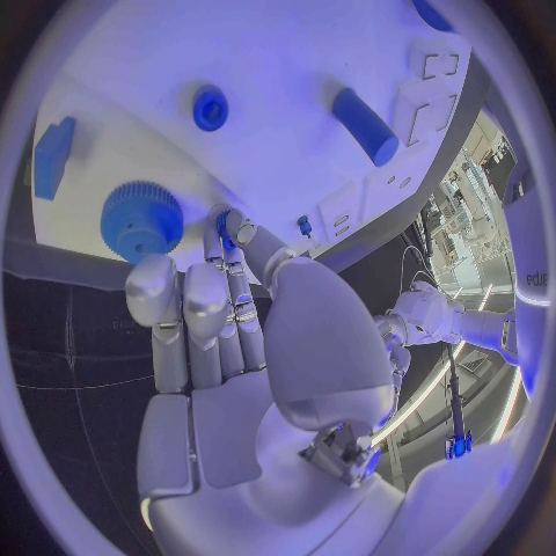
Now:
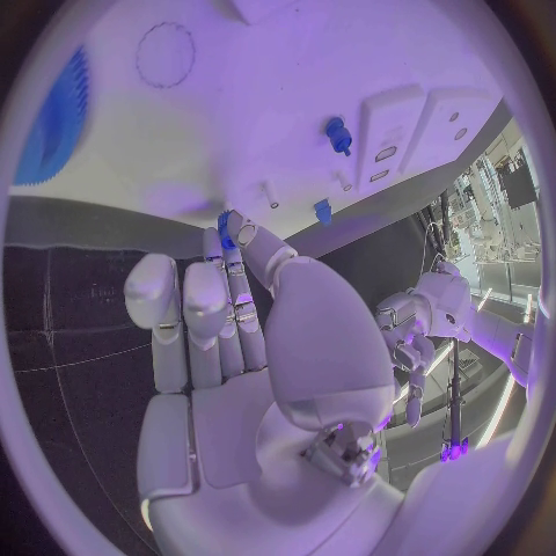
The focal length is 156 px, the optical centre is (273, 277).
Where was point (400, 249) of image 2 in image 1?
[387, 270]
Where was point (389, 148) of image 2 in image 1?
[343, 216]
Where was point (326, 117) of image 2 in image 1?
[296, 218]
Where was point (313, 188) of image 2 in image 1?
[296, 248]
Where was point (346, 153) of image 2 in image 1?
[309, 236]
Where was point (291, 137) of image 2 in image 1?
[278, 231]
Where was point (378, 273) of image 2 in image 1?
[369, 295]
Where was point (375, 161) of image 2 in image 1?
[335, 225]
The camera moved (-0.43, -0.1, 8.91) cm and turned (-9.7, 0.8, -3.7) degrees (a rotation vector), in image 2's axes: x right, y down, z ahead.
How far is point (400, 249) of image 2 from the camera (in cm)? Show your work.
Same point in image 1: (387, 270)
Lens distortion: too large to triangulate
Estimated depth ≈ 53.1 cm
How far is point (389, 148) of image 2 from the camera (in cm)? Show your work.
Same point in image 1: (343, 216)
Lens distortion: too large to triangulate
Estimated depth ≈ 10.1 cm
